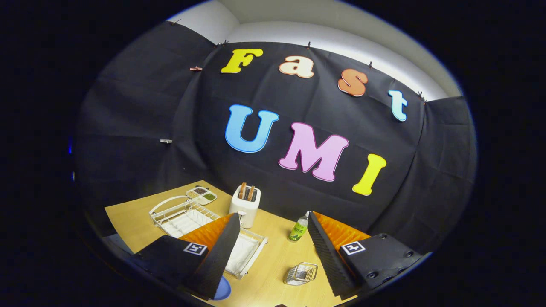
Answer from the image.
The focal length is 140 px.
Estimate, in the real 3D scene, the distance from the green bottle seen at x=298, y=228 to the white toaster seen at x=245, y=205. I need it in centimeters. Spell it out. Twenty-six centimetres.
Relative to the wooden table seen at x=273, y=260, how far back does the green bottle seen at x=298, y=228 sit (centimeters)? Spell it out. Twelve centimetres.
Find the distance between the small compartment dish seen at x=201, y=195 and the camera. I need it in centimeters. Spell it out. Seventy centimetres.
What's the z-distance of the white toaster seen at x=245, y=205 from the camera (centimeters)? Spell it out. Fifty-five centimetres.
Taking depth into account, what's the distance between the small compartment dish seen at x=201, y=195 and the wooden table seen at x=273, y=260 (centimeters)? Spell it out. Fifty-five centimetres.
Let me know the depth of pixel x=324, y=112. I need it in centimeters. Spell it out. Seventy-three centimetres.
